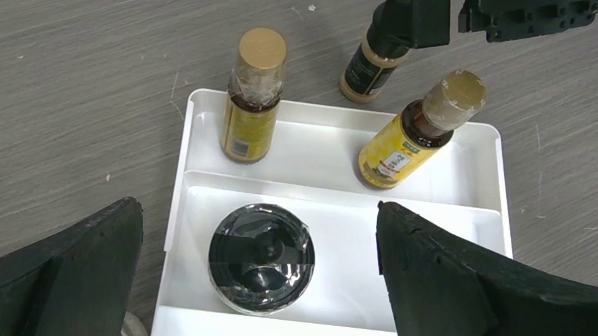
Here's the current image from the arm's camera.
would the black-lidded jar be more than 1in across
Return a boolean. True
Depth of the black-lidded jar from the viewer? Round it. 10in
